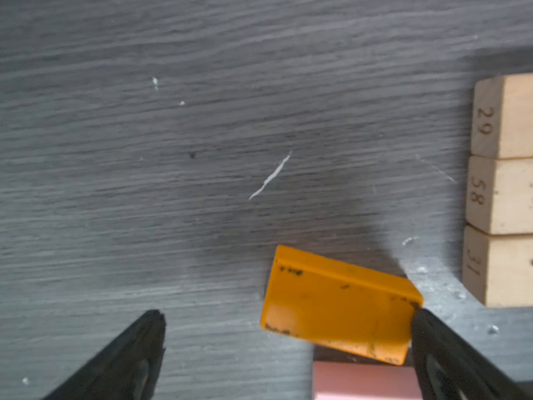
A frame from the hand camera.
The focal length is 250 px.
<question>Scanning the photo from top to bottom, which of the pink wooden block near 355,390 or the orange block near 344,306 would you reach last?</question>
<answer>the pink wooden block</answer>
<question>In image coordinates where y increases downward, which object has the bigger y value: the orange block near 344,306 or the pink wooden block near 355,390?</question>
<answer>the pink wooden block</answer>
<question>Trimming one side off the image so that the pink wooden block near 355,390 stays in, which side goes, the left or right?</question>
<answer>left</answer>
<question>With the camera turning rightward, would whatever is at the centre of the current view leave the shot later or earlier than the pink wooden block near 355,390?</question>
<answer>earlier</answer>
